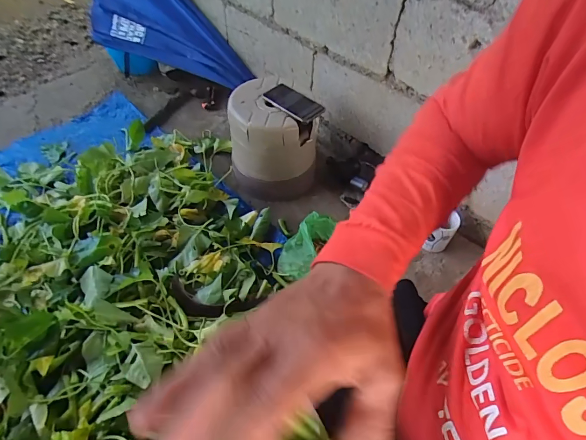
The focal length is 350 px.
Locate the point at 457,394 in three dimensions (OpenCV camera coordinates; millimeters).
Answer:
(124, 132, 262)

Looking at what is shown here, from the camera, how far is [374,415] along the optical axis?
225 mm

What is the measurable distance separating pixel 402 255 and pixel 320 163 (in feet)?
2.983

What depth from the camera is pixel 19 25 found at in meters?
1.997

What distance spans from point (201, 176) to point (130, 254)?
0.962 feet

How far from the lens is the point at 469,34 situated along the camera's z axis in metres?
0.706

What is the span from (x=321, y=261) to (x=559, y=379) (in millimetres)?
171

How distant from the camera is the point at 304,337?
218 millimetres

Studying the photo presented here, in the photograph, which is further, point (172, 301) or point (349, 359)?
point (172, 301)

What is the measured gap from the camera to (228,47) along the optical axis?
118.5cm

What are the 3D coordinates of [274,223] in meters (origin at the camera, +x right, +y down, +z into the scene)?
(-0.049, 0.010, 0.971)

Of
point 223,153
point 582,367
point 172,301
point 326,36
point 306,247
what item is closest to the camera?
point 582,367

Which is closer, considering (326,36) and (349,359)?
(349,359)

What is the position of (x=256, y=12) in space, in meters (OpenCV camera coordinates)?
(-0.109, -0.618, 1.071)

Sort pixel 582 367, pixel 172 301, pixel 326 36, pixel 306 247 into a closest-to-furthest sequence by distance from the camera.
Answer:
pixel 582 367 → pixel 172 301 → pixel 306 247 → pixel 326 36

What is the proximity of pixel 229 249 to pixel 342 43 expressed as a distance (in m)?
0.607

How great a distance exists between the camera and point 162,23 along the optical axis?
113.2 centimetres

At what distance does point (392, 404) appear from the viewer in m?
0.227

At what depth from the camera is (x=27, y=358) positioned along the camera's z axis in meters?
0.615

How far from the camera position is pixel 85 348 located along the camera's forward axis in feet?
2.075

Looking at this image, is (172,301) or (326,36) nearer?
(172,301)

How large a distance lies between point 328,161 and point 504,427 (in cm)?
91.3

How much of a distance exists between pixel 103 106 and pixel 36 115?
20.6 cm
